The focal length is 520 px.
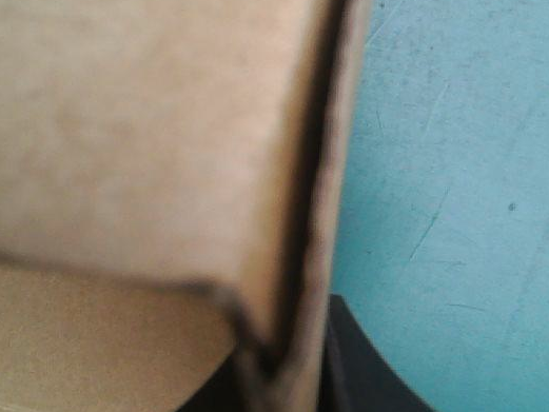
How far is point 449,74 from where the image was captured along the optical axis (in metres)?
0.25

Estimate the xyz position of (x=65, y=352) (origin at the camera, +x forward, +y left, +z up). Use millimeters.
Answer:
(204, 79, -55)

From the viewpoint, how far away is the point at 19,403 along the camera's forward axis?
20.3 centimetres

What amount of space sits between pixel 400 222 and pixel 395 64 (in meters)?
0.08

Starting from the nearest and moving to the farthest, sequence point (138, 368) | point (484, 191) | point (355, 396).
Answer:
point (355, 396) → point (138, 368) → point (484, 191)

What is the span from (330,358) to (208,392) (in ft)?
0.07

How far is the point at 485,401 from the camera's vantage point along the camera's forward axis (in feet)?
0.86

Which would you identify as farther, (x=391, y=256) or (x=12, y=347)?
(x=391, y=256)

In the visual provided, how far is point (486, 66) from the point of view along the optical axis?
24.5 centimetres

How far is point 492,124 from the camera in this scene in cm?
24.8

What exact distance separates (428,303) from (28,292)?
7.10 inches

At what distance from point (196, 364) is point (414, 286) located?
0.383 ft

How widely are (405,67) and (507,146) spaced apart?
0.205 ft

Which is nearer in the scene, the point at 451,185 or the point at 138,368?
the point at 138,368

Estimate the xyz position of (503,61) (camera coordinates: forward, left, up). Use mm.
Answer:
(244, -109, 69)

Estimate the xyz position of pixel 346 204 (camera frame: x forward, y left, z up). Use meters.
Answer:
(0.259, -0.036, 0.001)

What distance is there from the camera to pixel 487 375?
10.27 inches

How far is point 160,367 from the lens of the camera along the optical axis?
20.3 cm

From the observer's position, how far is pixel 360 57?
248 mm

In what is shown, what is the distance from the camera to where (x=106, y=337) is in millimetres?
204

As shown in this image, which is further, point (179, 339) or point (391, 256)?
point (391, 256)

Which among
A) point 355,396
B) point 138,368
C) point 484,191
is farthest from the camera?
point 484,191

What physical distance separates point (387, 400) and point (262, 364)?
0.071ft
